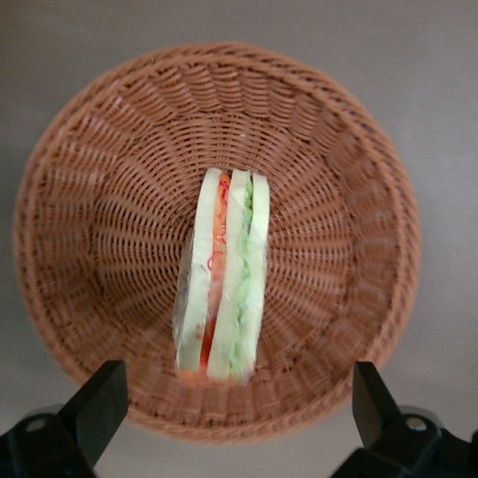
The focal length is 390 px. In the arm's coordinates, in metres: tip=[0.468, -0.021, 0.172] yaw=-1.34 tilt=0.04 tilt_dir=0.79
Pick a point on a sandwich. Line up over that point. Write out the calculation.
Sandwich: at (223, 289)
Where the gripper would land: (254, 313)
Gap right in the image ≈ -0.019 m
Gap up in the image ≈ 0.015 m
Image right, in the arm's axes = (cos(yaw), sin(yaw)) = (cos(-1.34), sin(-1.34)) = (0.229, -0.973)
Image up, in the arm's axes = (-sin(yaw), cos(yaw)) = (0.973, 0.229)
Move = gap right × image right + gap up × image up = -0.019 × (0.229, -0.973) + 0.015 × (0.973, 0.229) = (0.010, 0.022) m
New position = tip + move = (0.468, -0.021) + (0.010, 0.022) = (0.478, 0.001) m
Length of the move = √(0.010² + 0.022²) = 0.024 m
Lined up before moving (within 0.02 m)? 0.024 ≥ 0.02, so no
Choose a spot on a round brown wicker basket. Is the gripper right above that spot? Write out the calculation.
Round brown wicker basket: at (70, 228)
Where the gripper would land: (254, 313)
Gap right in the image ≈ -0.150 m
Gap up in the image ≈ 0.049 m
Image right, in the arm's axes = (cos(yaw), sin(yaw)) = (cos(-1.34), sin(-1.34)) = (0.229, -0.973)
Image up, in the arm's axes = (-sin(yaw), cos(yaw)) = (0.973, 0.229)
Move = gap right × image right + gap up × image up = -0.150 × (0.229, -0.973) + 0.049 × (0.973, 0.229) = (0.013, 0.157) m
New position = tip + move = (0.468, -0.021) + (0.013, 0.157) = (0.481, 0.136) m
Length of the move = √(0.013² + 0.157²) = 0.158 m
Lined up (within 0.02 m)? 0.158 ≥ 0.02, so no
